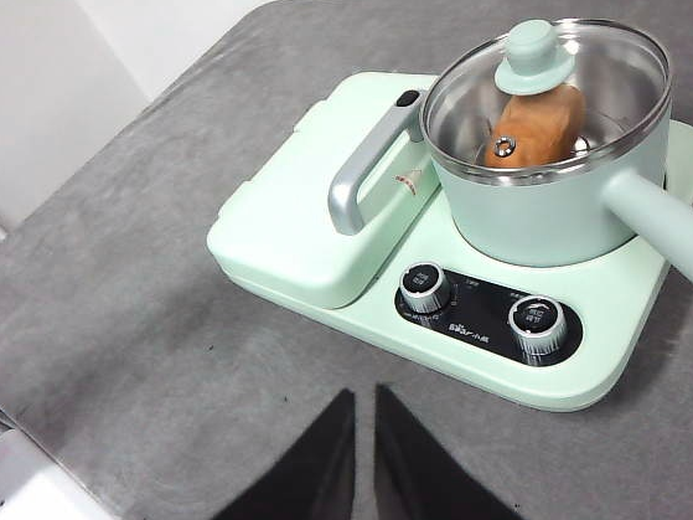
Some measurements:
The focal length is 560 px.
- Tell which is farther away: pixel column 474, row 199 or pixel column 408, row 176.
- pixel column 408, row 176
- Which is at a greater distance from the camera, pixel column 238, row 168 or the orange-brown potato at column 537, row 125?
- pixel column 238, row 168
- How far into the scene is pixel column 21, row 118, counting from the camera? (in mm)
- around 1444 mm
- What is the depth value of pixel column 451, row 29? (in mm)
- around 752 mm
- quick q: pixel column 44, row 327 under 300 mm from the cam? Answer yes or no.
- no
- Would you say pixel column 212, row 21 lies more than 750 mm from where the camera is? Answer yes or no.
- yes
